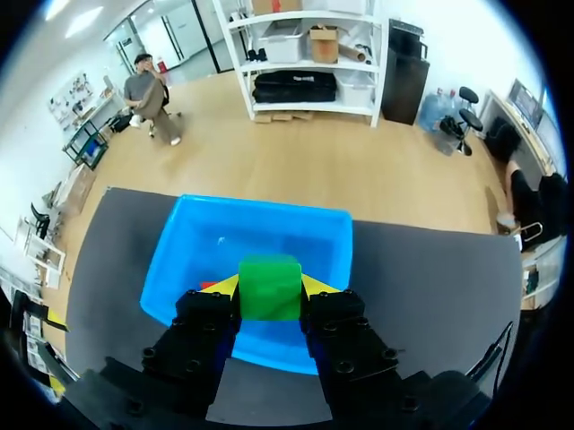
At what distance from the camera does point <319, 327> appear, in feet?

0.2ft

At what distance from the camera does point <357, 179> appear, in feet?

3.8ft

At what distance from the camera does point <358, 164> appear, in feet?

4.0ft

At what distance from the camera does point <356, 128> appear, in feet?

4.6ft

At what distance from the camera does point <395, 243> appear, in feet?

0.8ft

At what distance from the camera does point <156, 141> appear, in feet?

6.1ft

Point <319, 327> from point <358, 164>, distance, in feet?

4.3ft

